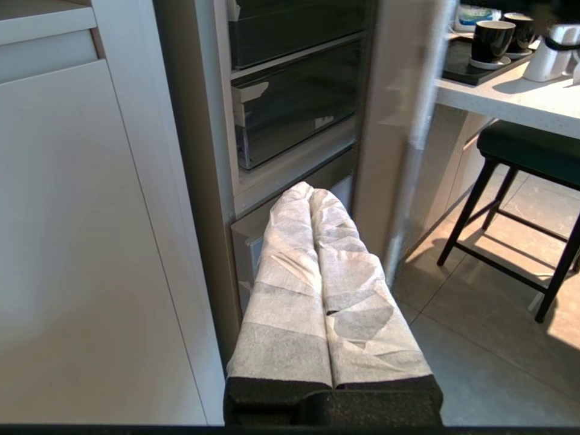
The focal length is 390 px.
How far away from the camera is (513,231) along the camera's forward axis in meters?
1.874

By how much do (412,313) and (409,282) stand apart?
0.524 ft

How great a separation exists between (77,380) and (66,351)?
0.064 meters

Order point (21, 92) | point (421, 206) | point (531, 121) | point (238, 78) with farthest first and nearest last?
1. point (421, 206)
2. point (531, 121)
3. point (238, 78)
4. point (21, 92)

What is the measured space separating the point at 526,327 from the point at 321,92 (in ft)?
4.040

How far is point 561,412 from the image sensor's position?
1198 millimetres

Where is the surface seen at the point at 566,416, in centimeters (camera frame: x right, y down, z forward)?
(81.5, 58.8, 118.8)

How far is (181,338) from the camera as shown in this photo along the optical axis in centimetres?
69.3

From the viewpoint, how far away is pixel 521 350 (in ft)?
4.470

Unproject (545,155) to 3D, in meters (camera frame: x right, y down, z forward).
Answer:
(0.733, -0.178, 1.164)

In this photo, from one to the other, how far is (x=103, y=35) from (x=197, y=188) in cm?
25.5

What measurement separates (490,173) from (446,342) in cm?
60.4

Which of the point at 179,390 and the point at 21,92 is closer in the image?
the point at 21,92

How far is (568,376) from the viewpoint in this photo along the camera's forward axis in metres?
1.285

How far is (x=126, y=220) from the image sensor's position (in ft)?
1.638

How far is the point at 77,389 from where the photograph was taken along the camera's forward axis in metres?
0.545

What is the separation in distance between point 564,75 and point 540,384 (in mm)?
924

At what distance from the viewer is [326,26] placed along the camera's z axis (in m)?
0.660

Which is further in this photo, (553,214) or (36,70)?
(553,214)

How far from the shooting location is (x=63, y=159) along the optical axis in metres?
0.404

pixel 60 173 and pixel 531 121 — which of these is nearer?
pixel 60 173

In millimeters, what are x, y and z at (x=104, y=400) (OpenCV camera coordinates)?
(-288, 285, 600)

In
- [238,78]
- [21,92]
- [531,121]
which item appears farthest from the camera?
[531,121]
